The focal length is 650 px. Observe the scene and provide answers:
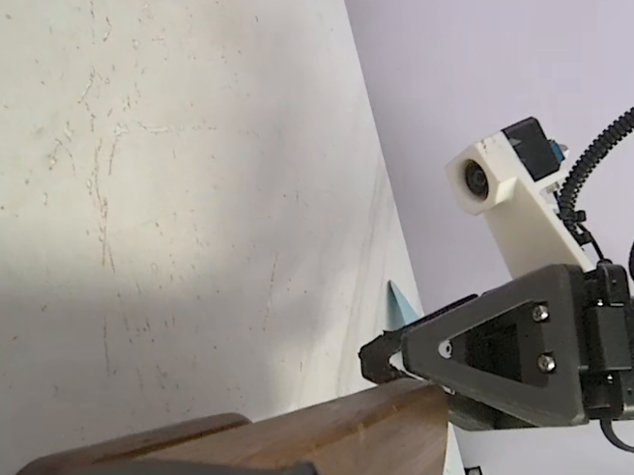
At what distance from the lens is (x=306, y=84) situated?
49.4 cm

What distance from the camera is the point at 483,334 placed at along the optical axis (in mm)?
290

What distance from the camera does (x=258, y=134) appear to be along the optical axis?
15.39 inches

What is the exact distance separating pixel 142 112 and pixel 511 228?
0.190m

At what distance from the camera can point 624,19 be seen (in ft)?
2.169

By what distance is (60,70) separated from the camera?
0.788 ft

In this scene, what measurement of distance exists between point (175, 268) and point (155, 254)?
1.3 centimetres

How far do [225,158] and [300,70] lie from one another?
0.169 m

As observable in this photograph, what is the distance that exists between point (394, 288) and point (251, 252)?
26.6 cm

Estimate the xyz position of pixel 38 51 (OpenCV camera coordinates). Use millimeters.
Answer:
(-95, -59, 232)

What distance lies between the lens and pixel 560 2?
67.7 centimetres

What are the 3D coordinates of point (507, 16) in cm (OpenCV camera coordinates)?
(19.9, -21.3, 69.4)

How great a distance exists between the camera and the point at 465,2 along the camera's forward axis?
0.705 m

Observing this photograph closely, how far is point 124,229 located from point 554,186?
217 millimetres

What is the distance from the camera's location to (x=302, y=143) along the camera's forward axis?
0.456 m

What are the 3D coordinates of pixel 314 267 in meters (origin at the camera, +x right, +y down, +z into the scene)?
(-0.001, 0.020, 0.426)

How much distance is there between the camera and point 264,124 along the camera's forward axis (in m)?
0.403
